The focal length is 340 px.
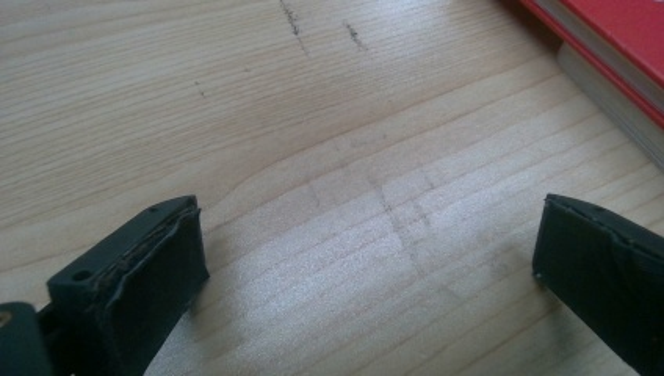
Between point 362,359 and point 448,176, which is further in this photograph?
point 448,176

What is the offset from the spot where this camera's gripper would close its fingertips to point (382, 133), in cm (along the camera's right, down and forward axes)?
(0.8, -2.6, 0.4)

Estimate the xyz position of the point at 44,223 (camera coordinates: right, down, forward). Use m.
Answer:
(-0.090, 0.011, 0.106)

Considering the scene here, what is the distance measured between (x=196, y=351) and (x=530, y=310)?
91 millimetres

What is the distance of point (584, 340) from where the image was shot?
8.9 cm

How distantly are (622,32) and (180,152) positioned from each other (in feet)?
0.485

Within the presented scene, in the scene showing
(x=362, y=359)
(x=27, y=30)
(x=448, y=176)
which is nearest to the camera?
(x=362, y=359)

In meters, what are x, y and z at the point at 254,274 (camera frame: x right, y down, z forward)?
(-0.023, 0.025, 0.098)

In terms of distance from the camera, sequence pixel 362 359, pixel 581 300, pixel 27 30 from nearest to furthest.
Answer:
1. pixel 581 300
2. pixel 362 359
3. pixel 27 30

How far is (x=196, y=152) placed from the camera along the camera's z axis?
11.5 cm

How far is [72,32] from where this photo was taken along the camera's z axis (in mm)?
140

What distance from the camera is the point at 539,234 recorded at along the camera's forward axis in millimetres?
83

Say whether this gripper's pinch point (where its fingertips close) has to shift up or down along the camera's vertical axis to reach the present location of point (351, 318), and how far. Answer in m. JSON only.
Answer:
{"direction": "down", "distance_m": 0.028}

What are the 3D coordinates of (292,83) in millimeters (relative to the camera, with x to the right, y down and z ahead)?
(-15, -39, 127)

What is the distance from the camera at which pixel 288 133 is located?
0.118 meters

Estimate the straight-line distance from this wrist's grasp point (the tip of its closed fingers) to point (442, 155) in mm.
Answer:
33

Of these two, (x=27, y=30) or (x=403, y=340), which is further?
(x=27, y=30)

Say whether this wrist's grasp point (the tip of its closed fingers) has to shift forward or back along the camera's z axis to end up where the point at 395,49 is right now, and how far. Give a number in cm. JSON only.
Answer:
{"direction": "forward", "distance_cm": 2.1}

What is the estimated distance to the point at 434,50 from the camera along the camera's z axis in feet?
0.438

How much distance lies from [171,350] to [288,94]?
0.293 ft

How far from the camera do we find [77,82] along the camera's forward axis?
0.423 feet

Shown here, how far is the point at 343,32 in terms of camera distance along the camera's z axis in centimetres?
13.9

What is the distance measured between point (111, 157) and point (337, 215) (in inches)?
3.14

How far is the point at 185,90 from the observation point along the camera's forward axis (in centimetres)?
12.7

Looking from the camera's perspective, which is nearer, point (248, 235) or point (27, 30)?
point (248, 235)

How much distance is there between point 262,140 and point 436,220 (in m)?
0.063

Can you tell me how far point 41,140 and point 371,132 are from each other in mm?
116
